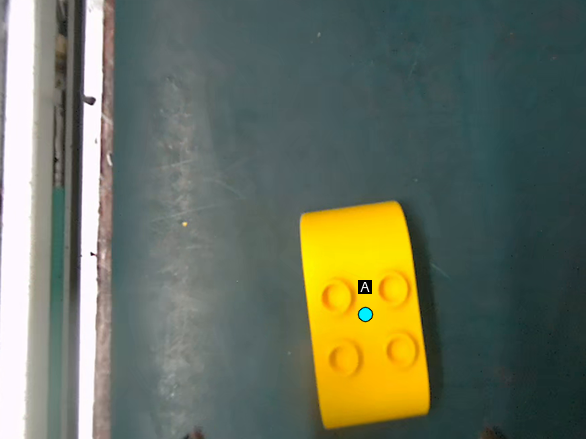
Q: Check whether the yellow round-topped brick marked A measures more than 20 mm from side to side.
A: Yes
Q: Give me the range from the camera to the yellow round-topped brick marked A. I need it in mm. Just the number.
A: 132
